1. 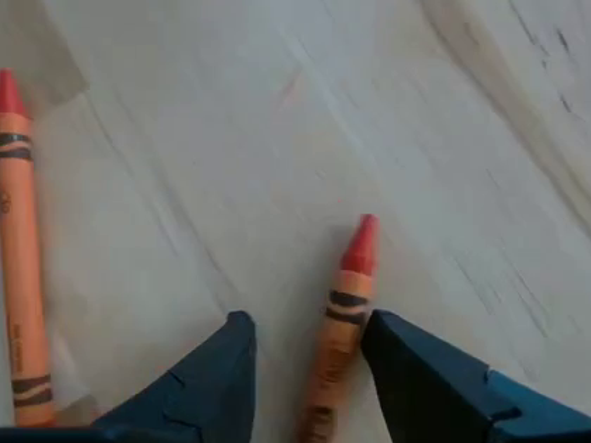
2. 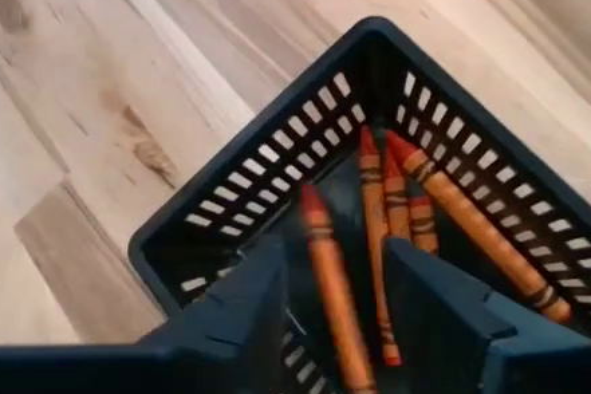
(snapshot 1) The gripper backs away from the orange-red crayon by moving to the right.
